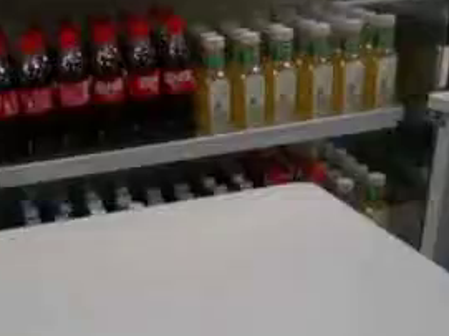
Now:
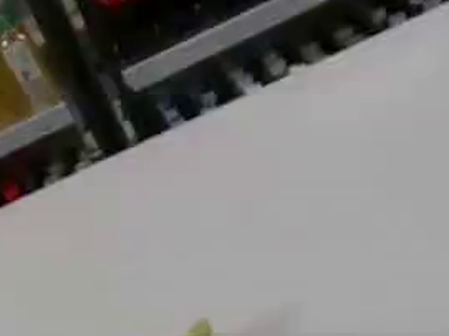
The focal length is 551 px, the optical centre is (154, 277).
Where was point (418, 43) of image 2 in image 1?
[164, 221]
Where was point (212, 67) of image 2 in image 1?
[74, 185]
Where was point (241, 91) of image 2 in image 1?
[89, 211]
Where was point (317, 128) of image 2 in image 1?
[78, 259]
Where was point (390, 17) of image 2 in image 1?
[216, 186]
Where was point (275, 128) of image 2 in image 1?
[55, 251]
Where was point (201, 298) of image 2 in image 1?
out of view
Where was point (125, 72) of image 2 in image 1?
out of view
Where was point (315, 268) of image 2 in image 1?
out of view
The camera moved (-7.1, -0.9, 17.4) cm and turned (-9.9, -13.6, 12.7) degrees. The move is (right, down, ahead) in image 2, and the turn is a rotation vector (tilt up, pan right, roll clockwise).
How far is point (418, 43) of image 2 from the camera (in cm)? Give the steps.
Match in image 1: (164, 221)
Lens distortion: small
Without the rotation = (164, 221) rotated by (9.9, 13.6, -12.7) degrees = (275, 103)
Parallax in x = 275 - 418 = -143 px
Pixels from centre = 275 - 154 = 121 px
Depth = (focal length * move right - pixels from centre * move ahead) / parallax = (551 * (-7.1) - 121 * 17.4) / (-143) = (-3912.1 - 2105.4) / (-143) = -6017.5 / (-143) = 42.1 cm
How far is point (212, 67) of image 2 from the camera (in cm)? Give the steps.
Match in image 1: (74, 185)
Lens distortion: small
Without the rotation = (74, 185) rotated by (9.9, 13.6, -12.7) degrees = (174, 91)
Parallax in x = 174 - 212 = -38 px
Pixels from centre = 174 - 154 = 20 px
Depth = (focal length * move right - pixels from centre * move ahead) / parallax = (551 * (-7.1) - 20 * 17.4) / (-38) = (-3912.1 - 348) / (-38) = -4260.1 / (-38) = 112.1 cm
